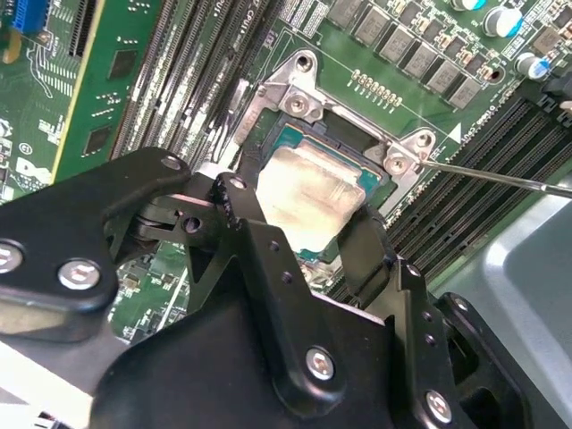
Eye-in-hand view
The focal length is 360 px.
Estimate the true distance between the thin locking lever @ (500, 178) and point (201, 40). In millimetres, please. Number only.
106
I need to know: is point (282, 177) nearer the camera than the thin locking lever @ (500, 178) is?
No.
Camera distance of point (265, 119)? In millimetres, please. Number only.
136
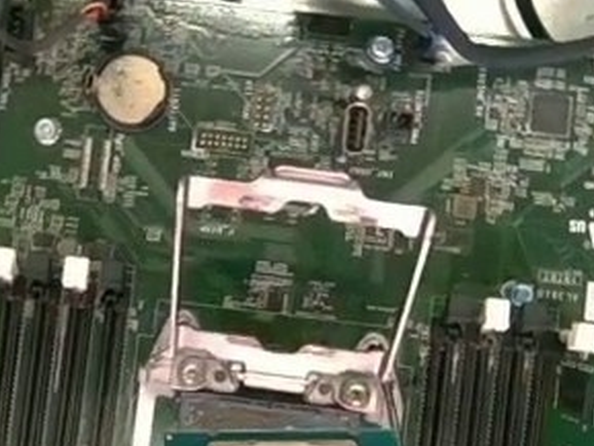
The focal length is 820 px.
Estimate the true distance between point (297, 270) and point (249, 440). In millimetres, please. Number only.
82
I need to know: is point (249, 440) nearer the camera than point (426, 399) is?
Yes.
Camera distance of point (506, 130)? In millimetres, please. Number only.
245
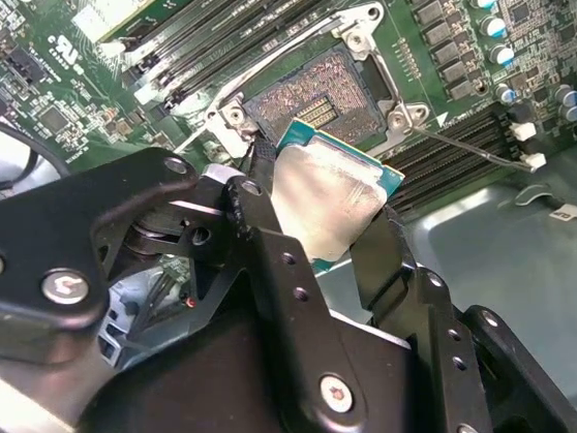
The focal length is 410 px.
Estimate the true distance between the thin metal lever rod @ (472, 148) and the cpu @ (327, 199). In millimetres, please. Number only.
121
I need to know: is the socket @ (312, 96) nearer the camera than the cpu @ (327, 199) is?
No.
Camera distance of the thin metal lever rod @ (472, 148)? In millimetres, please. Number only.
222
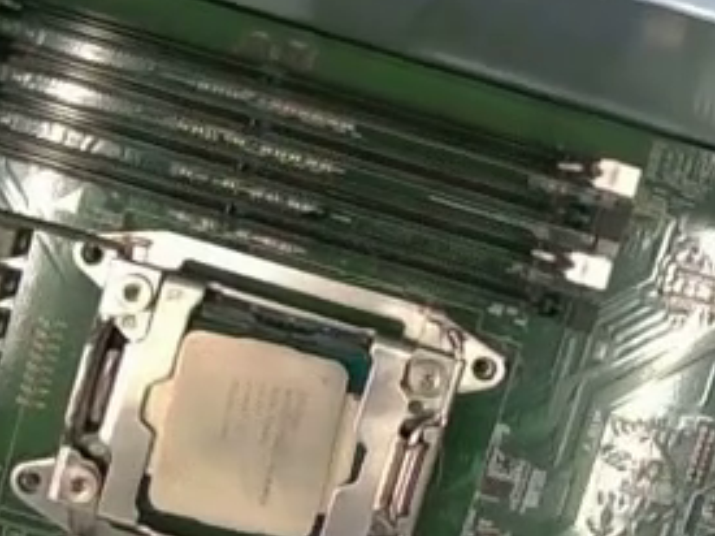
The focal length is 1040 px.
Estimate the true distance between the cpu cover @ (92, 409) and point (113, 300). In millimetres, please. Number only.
26
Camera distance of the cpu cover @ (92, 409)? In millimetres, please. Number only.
236
